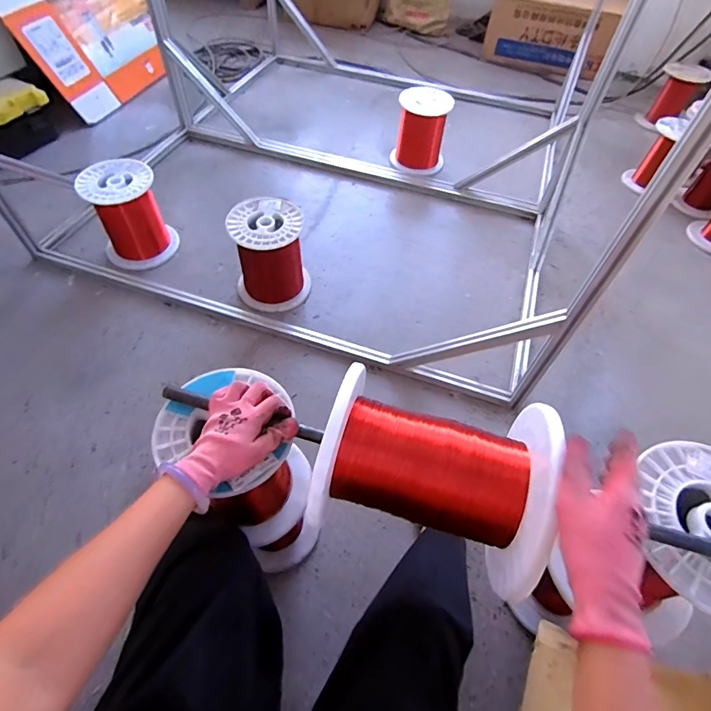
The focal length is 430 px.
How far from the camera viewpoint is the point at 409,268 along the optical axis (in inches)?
53.22

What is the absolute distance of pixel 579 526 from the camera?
0.345 m

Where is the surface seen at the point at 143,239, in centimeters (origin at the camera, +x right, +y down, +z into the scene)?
(-61.0, -33.3, 123.3)

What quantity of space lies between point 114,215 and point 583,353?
1.318 meters

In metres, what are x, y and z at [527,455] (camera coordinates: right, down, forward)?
(0.189, 0.110, 0.471)

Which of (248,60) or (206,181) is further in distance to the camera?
(248,60)

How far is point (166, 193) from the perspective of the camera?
4.995 ft

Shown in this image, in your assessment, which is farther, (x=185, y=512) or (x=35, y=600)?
(x=185, y=512)

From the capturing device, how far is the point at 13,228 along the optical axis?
132.7cm

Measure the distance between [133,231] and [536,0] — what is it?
212.6cm

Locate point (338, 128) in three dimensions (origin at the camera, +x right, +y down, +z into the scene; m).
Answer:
(-0.072, -0.971, 1.826)

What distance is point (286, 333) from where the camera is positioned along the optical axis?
1.157 metres

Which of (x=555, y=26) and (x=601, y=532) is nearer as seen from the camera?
(x=601, y=532)

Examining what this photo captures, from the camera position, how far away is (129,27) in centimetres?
178.6

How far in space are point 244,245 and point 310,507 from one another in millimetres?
792

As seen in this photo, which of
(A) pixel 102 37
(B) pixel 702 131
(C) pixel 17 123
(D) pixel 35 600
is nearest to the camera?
(D) pixel 35 600

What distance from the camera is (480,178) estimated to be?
60.75 inches

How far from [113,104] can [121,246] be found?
3.274ft

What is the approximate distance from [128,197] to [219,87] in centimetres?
110.6

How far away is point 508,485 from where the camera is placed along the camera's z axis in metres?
0.449

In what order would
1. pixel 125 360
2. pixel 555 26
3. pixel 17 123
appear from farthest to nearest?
pixel 555 26 > pixel 17 123 > pixel 125 360

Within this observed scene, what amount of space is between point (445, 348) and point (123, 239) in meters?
0.929

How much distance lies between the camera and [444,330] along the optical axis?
1.211 m
